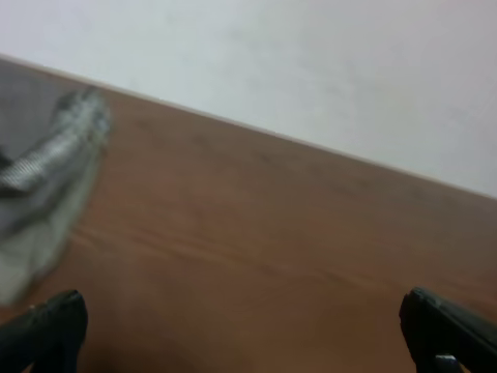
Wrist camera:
the fabric seen at (1,120) lateral offset from jaws	left: 0.199 metres
approach-axis distance from the jaw tips to the fabric seen at (1,120)	0.198 metres
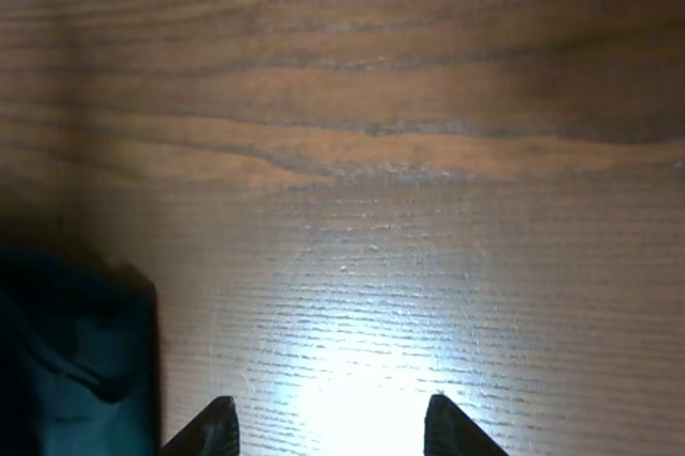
the fabric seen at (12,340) lateral offset from jaws	left: 0.156 metres
approach-axis distance from the jaw tips to the fabric	0.119 metres
